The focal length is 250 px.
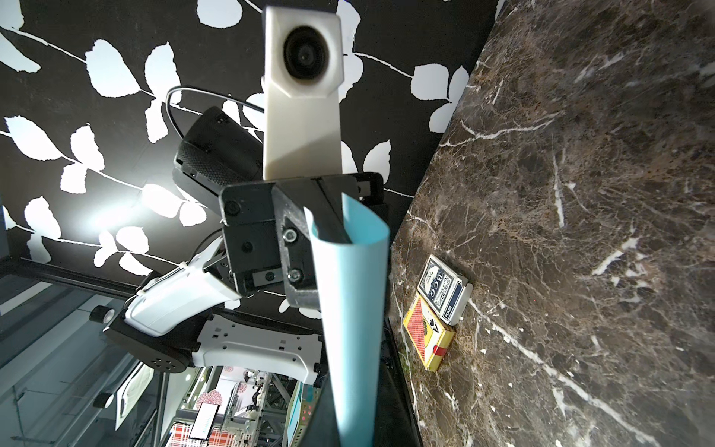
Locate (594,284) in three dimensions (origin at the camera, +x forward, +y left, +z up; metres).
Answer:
(0.217, -0.209, -0.044)

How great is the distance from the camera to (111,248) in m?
0.67

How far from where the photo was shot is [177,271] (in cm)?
29.9

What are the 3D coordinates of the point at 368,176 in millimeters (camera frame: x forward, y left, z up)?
(161, -10, 32)

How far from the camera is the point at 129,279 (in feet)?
2.34

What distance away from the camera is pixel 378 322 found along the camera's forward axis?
5.7 centimetres

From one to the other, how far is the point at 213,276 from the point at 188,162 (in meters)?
0.14

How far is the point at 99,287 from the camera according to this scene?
0.69 meters

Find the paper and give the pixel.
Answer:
(350, 310)

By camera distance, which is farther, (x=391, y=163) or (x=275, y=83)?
(x=391, y=163)

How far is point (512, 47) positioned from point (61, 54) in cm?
85.9

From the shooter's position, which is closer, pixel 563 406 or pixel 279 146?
pixel 279 146

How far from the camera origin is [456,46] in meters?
0.55

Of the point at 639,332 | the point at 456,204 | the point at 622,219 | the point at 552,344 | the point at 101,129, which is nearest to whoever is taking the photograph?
the point at 639,332

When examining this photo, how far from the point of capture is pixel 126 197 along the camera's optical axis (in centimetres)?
62.4

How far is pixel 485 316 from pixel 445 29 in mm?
550

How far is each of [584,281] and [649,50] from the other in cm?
20.5

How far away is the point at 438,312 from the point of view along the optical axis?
375 mm
